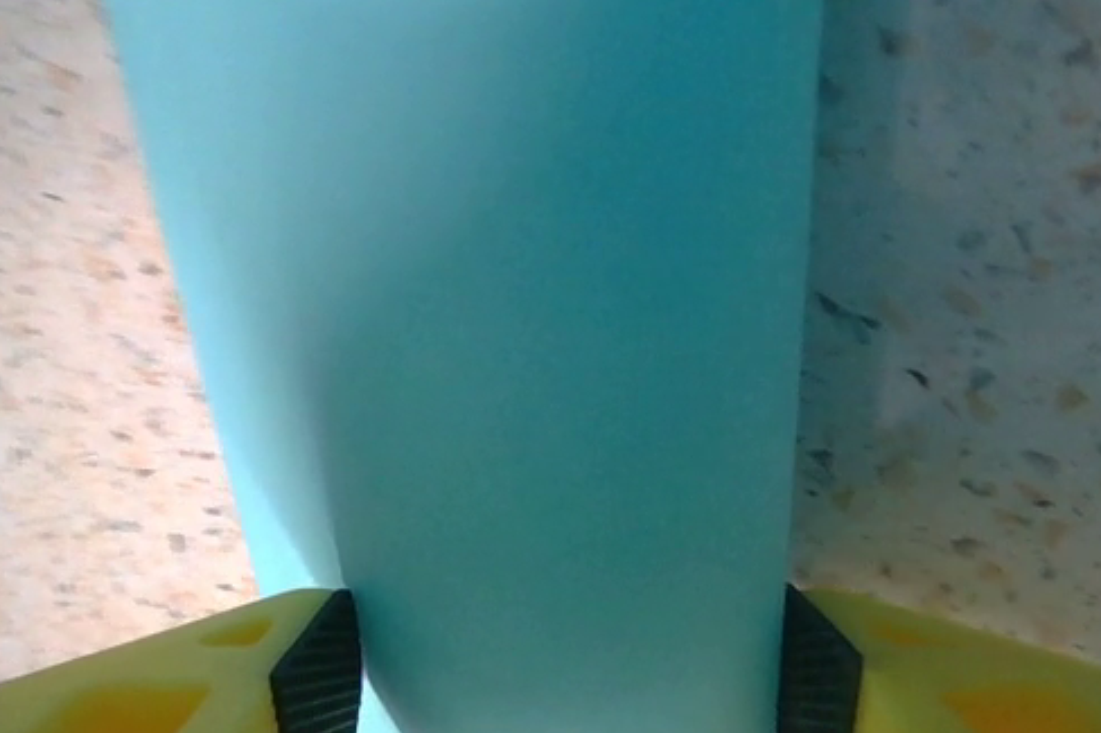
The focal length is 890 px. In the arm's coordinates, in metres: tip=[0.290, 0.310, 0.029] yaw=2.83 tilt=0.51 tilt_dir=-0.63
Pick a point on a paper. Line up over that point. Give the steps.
Paper: pixel (481, 206)
Going straight down, the gripper lands at: (564, 632)
Offset right in the image ~ -0.007 m
Offset up in the image ~ 0.045 m
Image right, in the arm's axes = (cos(yaw), sin(yaw)) = (cos(2.83), sin(2.83)) = (-0.952, 0.307)
Image up, in the arm's axes = (-sin(yaw), cos(yaw)) = (-0.307, -0.952)
Move = offset right * image right + offset up * image up = -0.007 * (-0.952, 0.307) + 0.045 * (-0.307, -0.952) = (-0.007, -0.045) m
Goal = tip + move = (0.290, 0.310) + (-0.007, -0.045) = (0.283, 0.265) m
Distance to move = sqrt((-0.007)**2 + (-0.045)**2) = 0.046 m
Lined up before moving (within 0.02 m)? 0.046 >= 0.02, so no
